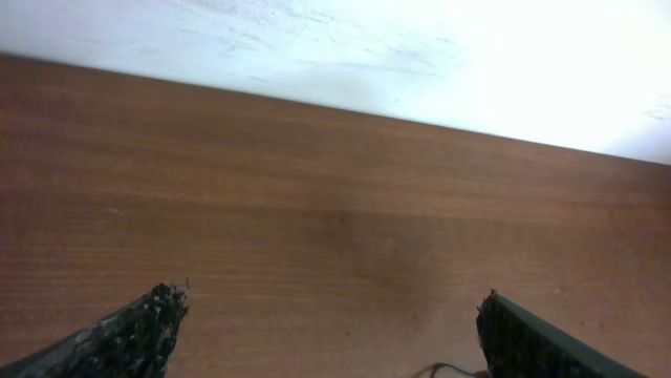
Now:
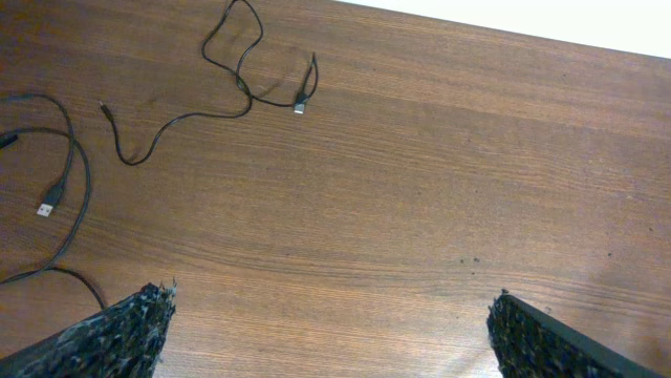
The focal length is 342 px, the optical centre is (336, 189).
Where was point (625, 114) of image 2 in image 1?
[533, 203]
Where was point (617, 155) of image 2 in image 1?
[536, 247]
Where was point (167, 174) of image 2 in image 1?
out of view
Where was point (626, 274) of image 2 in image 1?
out of view
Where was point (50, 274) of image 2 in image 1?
out of view
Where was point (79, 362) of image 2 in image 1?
on the gripper
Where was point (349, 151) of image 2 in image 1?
[251, 290]
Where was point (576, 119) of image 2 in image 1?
[494, 212]
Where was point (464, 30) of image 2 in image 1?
[373, 124]
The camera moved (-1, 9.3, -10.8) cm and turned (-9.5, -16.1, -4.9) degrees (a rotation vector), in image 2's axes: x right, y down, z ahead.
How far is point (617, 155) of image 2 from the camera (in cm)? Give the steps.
Same point in image 1: (536, 247)
Lens distortion: small
Without the rotation = (536, 247) rotated by (9.5, 16.1, 4.9) degrees = (683, 222)
Disparity in y = 222 - 155 = 67 px
Pixels from centre = 222 - 189 = 33 px
Depth = (focal length × move down - pixels from centre × move ahead) / disparity = (342 × 9.3 - 33 × (-10.8)) / 67 = (3180.6 - (-356.4)) / 67 = 3537 / 67 = 52.8 cm
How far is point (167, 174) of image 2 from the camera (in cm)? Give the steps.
Same point in image 1: out of view, so can't triangulate
Depth by eye ≈ 45.2 cm
